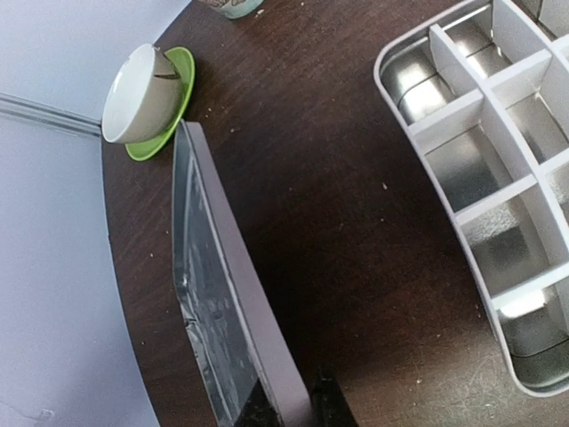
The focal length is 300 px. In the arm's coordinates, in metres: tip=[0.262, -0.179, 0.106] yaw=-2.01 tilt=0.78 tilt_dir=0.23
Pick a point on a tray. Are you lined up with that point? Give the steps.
Tray: at (473, 84)
Going straight down, the gripper lands at: (377, 328)
Gap right in the picture ≈ 0.070 m
Gap up in the picture ≈ 0.122 m
Picture right, in the arm's axes = (cos(yaw), sin(yaw)) = (cos(-2.01), sin(-2.01)) = (-0.425, -0.905)
Picture up, in the arm's axes = (-sin(yaw), cos(yaw)) = (0.905, -0.425)
Move = gap right × picture right + gap up × picture up = 0.070 × (-0.425, -0.905) + 0.122 × (0.905, -0.425) = (0.081, -0.115) m
New position = tip + move = (0.262, -0.179) + (0.081, -0.115) = (0.343, -0.294) m
Distance to move = √(0.081² + (-0.115)²) = 0.141 m
Lined up (within 0.02 m)? 0.141 ≥ 0.02, so no
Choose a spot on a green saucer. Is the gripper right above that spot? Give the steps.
Green saucer: at (140, 151)
Going straight down, the gripper lands at: (377, 328)
Gap right in the picture ≈ -0.274 m
Gap up in the picture ≈ 0.175 m
Picture right, in the arm's axes = (cos(yaw), sin(yaw)) = (cos(-2.01), sin(-2.01)) = (-0.425, -0.905)
Picture up, in the arm's axes = (-sin(yaw), cos(yaw)) = (0.905, -0.425)
Move = gap right × picture right + gap up × picture up = -0.274 × (-0.425, -0.905) + 0.175 × (0.905, -0.425) = (0.275, 0.174) m
New position = tip + move = (0.262, -0.179) + (0.275, 0.174) = (0.537, -0.005) m
Distance to move = √(0.275² + 0.174²) = 0.325 m
Lined up (within 0.02 m)? 0.325 ≥ 0.02, so no
